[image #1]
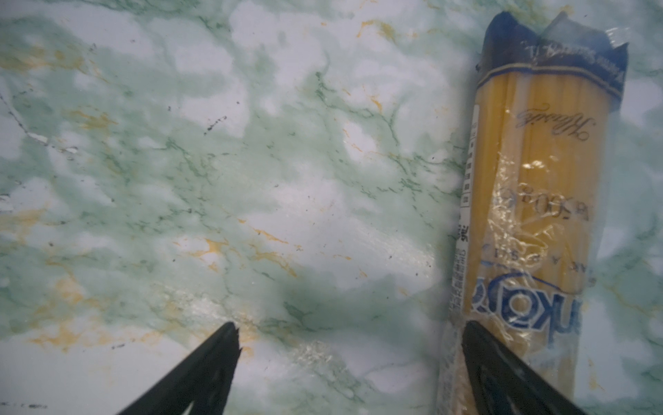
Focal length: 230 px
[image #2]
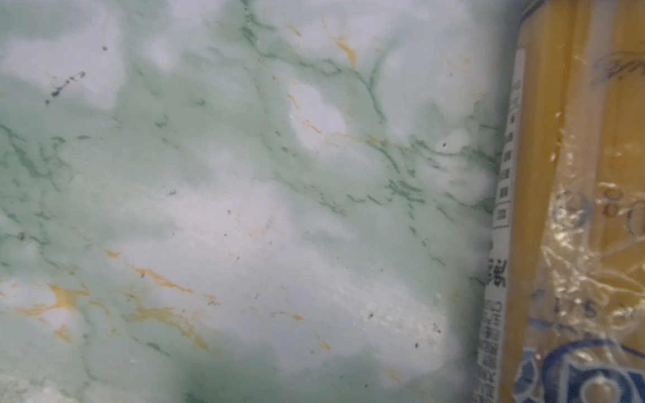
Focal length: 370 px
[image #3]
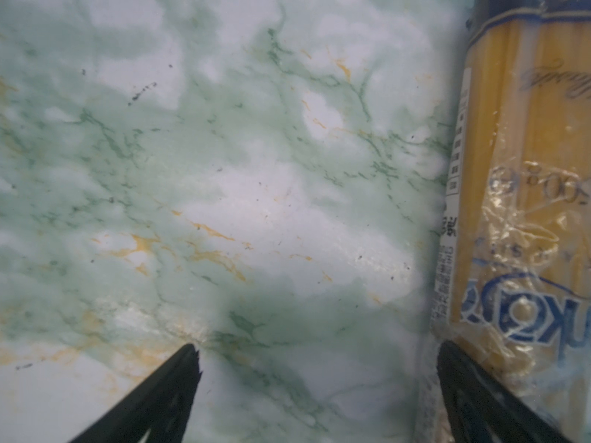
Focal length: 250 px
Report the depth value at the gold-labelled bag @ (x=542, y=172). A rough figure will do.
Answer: 3 inches
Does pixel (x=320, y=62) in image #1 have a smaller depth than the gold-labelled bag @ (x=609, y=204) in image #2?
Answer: No
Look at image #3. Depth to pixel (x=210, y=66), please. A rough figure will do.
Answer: 5 inches
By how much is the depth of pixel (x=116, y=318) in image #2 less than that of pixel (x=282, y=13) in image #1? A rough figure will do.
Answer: 1 inch
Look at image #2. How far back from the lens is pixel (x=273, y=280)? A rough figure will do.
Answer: 5 inches
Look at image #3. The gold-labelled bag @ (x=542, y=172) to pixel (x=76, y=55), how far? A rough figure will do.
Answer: 8 inches
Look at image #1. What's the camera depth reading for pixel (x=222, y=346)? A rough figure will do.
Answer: 3 inches
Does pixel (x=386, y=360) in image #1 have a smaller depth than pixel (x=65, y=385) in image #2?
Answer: No
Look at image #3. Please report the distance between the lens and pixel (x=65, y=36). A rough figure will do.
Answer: 5 inches
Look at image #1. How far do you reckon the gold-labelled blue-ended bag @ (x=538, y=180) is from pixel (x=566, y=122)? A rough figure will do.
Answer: 1 inch
